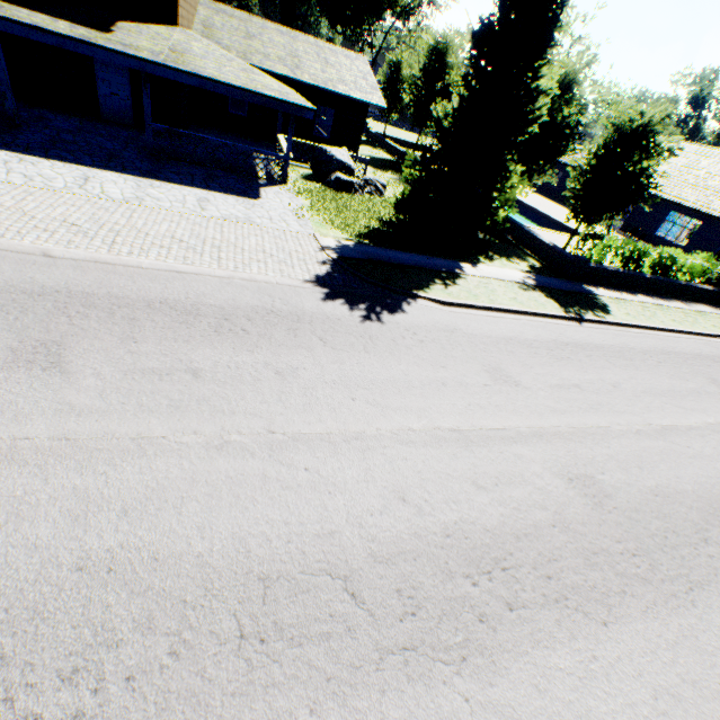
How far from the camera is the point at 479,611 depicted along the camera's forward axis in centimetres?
387

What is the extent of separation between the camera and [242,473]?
14.4 feet

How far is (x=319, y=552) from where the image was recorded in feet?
12.8

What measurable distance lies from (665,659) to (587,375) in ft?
19.8

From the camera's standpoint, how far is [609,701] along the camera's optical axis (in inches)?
139

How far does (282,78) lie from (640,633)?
86.2 feet

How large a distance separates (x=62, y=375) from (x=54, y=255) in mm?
3559

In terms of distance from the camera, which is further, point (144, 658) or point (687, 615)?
point (687, 615)

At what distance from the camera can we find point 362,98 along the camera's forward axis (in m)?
20.8

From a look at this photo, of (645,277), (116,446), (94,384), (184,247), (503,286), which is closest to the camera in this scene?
(116,446)

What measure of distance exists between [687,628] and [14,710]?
668 centimetres

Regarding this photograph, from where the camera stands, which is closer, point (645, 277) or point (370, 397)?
point (370, 397)

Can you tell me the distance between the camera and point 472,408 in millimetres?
6585

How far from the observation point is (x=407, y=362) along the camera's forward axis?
7.19 meters

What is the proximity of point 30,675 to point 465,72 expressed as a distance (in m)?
18.5

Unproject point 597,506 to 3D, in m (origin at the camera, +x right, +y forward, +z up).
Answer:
(3.63, 5.51, -2.24)

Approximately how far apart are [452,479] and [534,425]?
248 cm

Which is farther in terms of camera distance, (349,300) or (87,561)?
(349,300)

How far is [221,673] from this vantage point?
2958 millimetres

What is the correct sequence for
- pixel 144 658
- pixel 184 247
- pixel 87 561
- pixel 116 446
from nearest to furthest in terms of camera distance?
pixel 144 658, pixel 87 561, pixel 116 446, pixel 184 247

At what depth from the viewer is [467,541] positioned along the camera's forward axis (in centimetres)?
447

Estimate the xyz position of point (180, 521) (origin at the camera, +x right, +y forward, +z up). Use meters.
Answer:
(-1.88, 3.78, -1.69)

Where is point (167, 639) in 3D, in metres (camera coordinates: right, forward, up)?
(-1.62, 3.03, -2.35)
